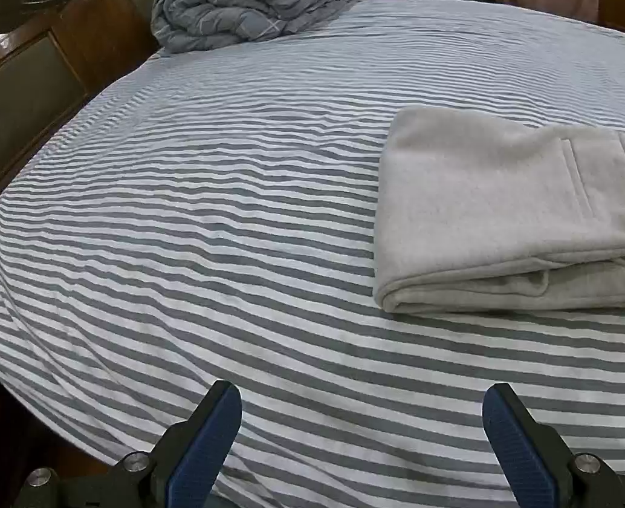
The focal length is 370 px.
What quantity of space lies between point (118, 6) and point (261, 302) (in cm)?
121.9

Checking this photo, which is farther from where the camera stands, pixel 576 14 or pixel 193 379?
pixel 576 14

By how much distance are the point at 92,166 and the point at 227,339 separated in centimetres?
47.9

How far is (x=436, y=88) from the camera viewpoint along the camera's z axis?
512 millimetres

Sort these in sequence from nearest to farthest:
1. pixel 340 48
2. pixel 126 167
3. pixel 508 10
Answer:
pixel 126 167
pixel 340 48
pixel 508 10

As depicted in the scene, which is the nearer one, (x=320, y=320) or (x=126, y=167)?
(x=320, y=320)

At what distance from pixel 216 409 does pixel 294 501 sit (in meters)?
0.153

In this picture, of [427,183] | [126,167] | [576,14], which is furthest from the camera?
[576,14]

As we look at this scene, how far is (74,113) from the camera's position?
0.850 metres

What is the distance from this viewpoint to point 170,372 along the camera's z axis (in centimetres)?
27.3

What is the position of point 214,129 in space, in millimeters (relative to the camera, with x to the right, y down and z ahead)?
(-153, -191, 534)

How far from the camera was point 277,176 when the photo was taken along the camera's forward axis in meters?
0.415

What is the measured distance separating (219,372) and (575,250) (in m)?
0.277

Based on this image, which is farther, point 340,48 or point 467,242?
point 340,48

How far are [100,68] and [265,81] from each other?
69.2cm

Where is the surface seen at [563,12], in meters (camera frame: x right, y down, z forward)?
(2.109, -2.238, 2.215)

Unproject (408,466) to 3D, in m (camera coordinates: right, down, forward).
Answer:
(0.057, 0.131, 0.198)

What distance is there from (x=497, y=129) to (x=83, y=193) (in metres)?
0.567

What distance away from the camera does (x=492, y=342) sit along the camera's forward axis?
0.789ft

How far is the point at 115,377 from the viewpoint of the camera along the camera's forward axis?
279 millimetres

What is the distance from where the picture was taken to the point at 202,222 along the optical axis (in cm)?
38.6

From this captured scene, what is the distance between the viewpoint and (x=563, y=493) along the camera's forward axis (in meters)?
0.053

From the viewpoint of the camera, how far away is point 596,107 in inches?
17.40
